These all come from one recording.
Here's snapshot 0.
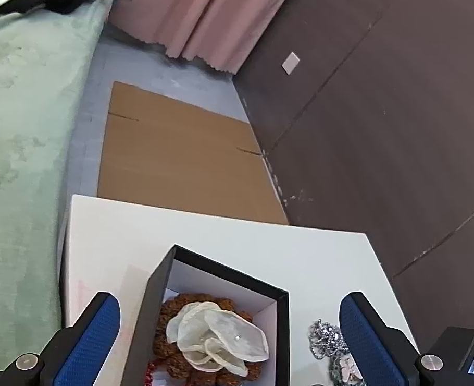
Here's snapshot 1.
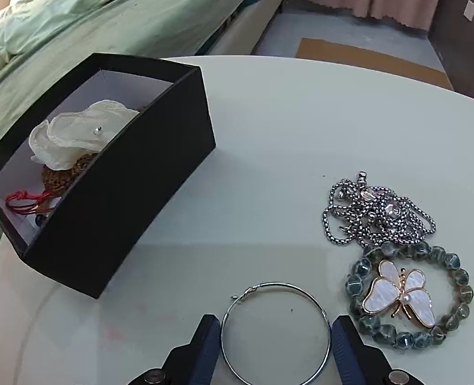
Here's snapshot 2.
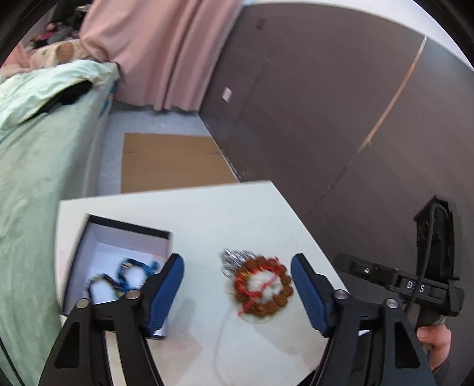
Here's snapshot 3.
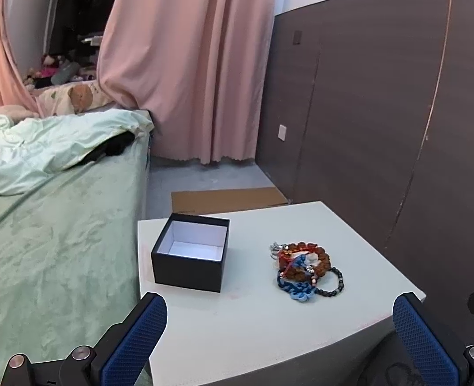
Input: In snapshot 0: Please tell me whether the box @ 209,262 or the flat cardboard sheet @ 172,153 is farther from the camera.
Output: the flat cardboard sheet
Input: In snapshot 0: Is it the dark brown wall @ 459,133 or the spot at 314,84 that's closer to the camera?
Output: the dark brown wall @ 459,133
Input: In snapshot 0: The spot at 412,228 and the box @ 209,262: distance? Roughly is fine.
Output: about 72cm
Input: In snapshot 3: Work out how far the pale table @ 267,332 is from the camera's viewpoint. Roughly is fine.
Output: about 32cm
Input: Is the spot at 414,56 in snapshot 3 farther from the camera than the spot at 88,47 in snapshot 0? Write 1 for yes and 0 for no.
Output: 1
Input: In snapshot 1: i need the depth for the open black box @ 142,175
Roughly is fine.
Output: about 13cm
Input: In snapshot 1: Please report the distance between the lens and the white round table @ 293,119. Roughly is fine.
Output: about 18cm
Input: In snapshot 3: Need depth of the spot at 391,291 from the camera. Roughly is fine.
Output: about 38cm
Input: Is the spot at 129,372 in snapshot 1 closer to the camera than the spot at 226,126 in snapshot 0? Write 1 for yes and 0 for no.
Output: 1
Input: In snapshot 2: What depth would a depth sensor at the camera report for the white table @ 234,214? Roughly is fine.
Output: about 33cm
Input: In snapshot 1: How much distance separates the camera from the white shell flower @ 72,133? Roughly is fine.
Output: about 13cm
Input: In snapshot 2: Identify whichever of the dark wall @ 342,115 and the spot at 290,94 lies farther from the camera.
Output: the spot at 290,94
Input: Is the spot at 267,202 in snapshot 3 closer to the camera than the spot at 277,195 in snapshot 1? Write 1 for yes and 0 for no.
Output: 0
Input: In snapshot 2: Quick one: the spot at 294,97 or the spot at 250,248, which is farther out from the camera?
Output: the spot at 294,97
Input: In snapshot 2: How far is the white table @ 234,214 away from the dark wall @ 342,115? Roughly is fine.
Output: about 58cm
